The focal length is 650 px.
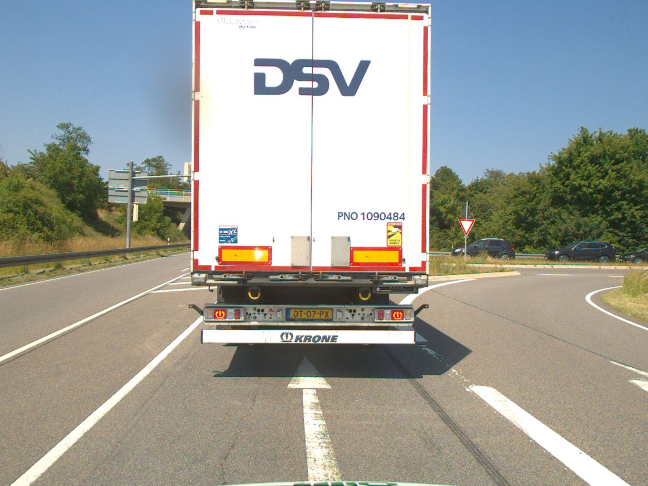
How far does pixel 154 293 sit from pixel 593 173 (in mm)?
43598

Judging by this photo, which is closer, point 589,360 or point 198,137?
point 198,137

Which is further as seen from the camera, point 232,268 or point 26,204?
point 26,204

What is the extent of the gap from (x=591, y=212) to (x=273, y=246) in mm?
52310

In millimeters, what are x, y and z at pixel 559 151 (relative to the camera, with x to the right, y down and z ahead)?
(18999, -7040, 53119)

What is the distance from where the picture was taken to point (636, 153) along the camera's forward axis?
54.4 meters

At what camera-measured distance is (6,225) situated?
3297cm

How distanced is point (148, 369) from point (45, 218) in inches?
1177

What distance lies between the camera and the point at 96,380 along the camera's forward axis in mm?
6955

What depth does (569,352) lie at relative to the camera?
30.3ft

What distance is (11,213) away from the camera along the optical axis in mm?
33592

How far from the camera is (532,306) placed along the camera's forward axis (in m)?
16.1

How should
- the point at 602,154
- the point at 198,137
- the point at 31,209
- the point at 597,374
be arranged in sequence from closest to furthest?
the point at 198,137, the point at 597,374, the point at 31,209, the point at 602,154

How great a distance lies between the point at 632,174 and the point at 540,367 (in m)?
48.2

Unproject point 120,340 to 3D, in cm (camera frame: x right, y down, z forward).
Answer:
(-301, 137, 963)

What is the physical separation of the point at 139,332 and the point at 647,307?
12598mm

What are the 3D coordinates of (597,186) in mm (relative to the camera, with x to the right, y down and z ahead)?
(21598, -4209, 52067)

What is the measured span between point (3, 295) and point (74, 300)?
8.67ft

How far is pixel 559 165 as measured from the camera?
179 ft

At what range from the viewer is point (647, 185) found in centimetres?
5133

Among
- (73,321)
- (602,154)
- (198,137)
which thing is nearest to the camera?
(198,137)

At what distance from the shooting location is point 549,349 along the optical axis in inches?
369
